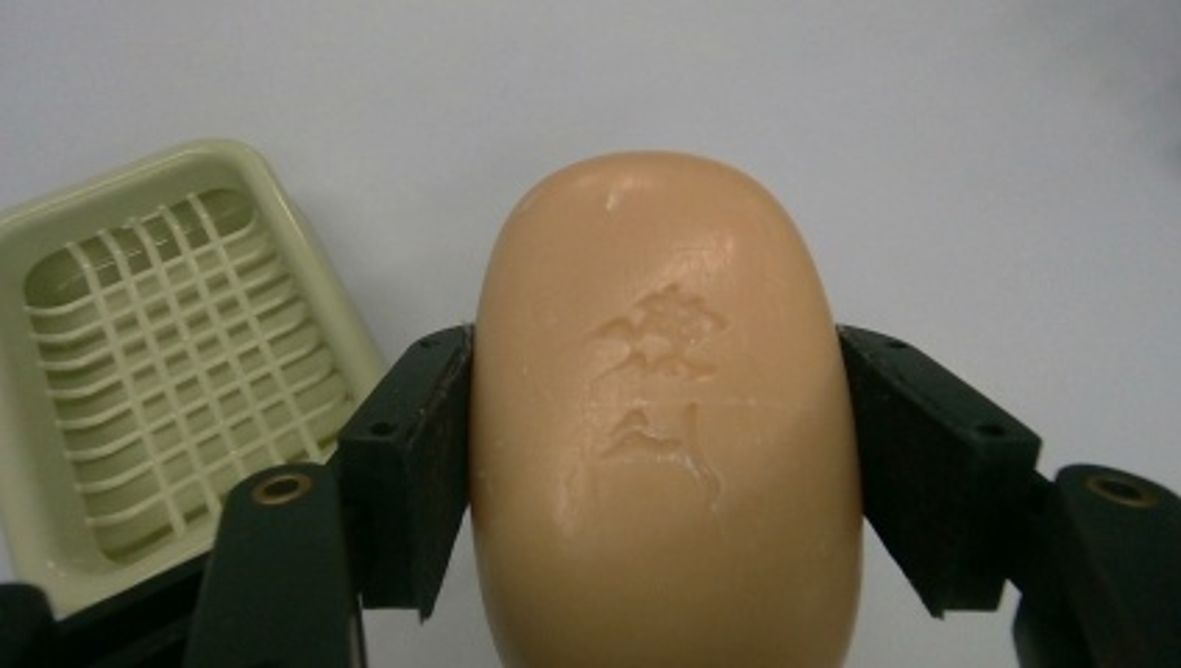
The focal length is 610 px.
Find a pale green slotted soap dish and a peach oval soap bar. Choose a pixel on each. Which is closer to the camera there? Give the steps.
Pale green slotted soap dish: pixel (190, 360), depth: about 16.9 cm
Peach oval soap bar: pixel (667, 499), depth: about 7.2 cm
Compare the depths: 7.2 < 16.9
Closer to the camera: peach oval soap bar
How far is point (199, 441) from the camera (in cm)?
15.9
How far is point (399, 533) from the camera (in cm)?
6.8
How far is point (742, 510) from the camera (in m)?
0.07
